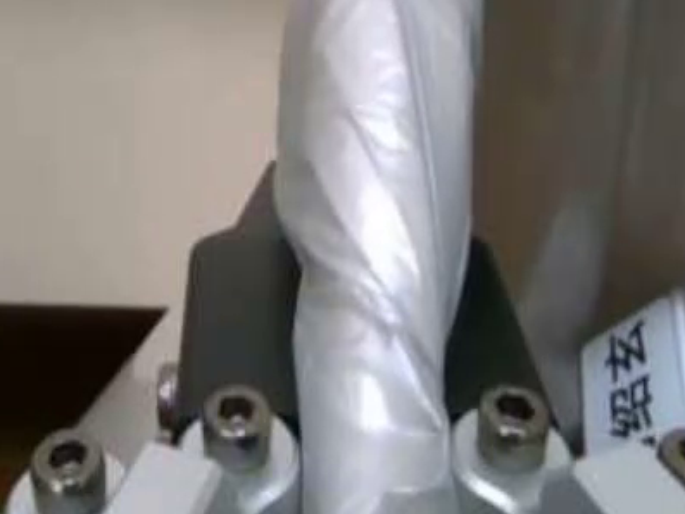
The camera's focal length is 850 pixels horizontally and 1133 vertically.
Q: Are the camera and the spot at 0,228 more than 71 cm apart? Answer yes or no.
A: No
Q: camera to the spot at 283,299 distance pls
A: Its depth is about 12.1 cm.
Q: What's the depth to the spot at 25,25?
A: It's 29.0 cm away.
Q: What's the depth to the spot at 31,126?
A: The depth is 30.4 cm.
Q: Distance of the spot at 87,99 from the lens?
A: The depth is 30.7 cm.
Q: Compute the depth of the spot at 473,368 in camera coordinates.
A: Looks like 11.5 cm.
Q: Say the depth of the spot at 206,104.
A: That's 32.3 cm.
